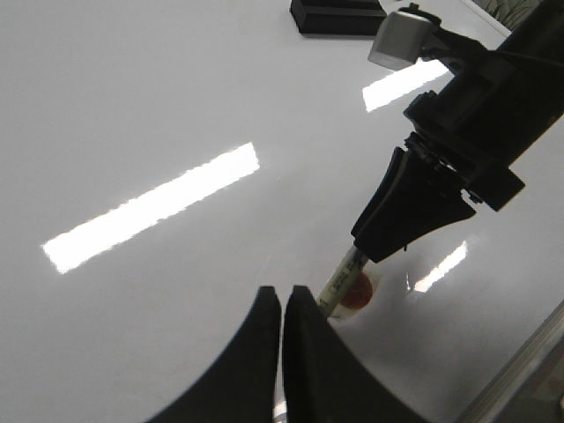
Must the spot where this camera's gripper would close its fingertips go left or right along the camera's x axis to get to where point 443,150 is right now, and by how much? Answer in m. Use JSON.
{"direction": "right", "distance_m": 0.094}

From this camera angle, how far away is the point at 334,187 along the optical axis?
1.393ft

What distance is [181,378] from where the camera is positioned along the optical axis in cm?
29.8

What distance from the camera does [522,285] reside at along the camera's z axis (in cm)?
41.1

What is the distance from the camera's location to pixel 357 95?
0.51 m

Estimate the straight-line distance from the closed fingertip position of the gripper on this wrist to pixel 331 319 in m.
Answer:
0.24

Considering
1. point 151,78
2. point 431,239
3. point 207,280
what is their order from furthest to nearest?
point 151,78 > point 431,239 > point 207,280

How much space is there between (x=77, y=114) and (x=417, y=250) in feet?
1.11

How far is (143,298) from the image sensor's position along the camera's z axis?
0.32 meters

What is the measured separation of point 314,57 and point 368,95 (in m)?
0.08

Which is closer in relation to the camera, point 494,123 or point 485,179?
point 485,179

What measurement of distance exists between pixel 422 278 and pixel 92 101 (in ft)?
1.14

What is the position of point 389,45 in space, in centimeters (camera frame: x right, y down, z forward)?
(6.0, -8.3, 24.5)

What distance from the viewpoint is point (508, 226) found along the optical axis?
44.8cm

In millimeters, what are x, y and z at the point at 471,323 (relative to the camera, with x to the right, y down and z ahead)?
(162, 111, 375)

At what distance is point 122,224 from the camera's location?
352 millimetres

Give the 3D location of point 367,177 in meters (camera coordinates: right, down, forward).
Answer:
(0.086, -0.017, 0.442)

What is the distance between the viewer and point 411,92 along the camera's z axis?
0.54 meters

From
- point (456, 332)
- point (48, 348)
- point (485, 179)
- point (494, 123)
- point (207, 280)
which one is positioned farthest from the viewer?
point (456, 332)

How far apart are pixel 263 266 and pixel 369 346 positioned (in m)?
0.10

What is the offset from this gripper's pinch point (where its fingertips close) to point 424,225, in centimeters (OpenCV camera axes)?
(9.0, -1.3, 15.7)

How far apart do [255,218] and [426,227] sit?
0.16 metres

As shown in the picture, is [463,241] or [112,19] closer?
[463,241]

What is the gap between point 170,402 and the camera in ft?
0.94

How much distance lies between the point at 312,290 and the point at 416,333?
9.2 cm

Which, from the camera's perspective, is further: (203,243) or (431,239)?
(431,239)

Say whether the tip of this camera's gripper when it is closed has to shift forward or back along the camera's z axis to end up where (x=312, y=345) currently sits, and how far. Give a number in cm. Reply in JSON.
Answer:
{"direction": "back", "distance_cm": 3.3}
